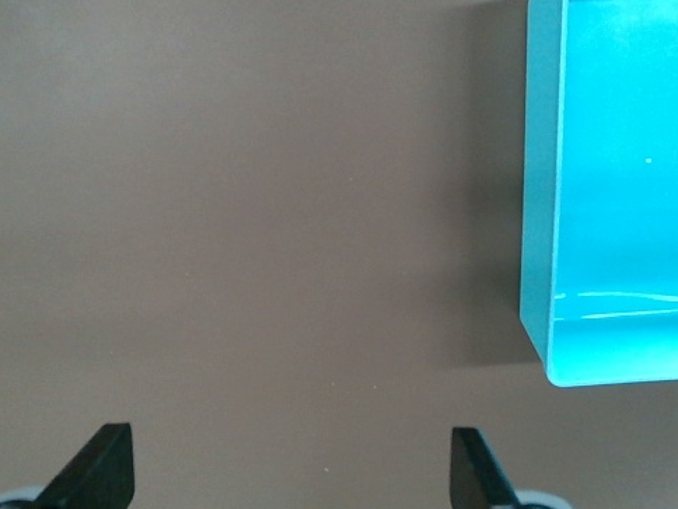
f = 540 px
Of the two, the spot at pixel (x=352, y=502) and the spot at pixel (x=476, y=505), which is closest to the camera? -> spot at pixel (x=476, y=505)
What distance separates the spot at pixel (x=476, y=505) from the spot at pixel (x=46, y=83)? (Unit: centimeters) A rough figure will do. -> 49
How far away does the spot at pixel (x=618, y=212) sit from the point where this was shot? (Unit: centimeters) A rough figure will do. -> 50
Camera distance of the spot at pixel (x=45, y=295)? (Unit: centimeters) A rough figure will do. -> 52
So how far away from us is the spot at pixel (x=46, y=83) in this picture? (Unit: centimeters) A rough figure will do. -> 47
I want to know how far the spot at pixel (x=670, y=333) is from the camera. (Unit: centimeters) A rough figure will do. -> 50
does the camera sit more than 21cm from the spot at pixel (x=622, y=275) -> Yep
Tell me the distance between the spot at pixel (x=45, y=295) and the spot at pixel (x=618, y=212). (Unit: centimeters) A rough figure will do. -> 55
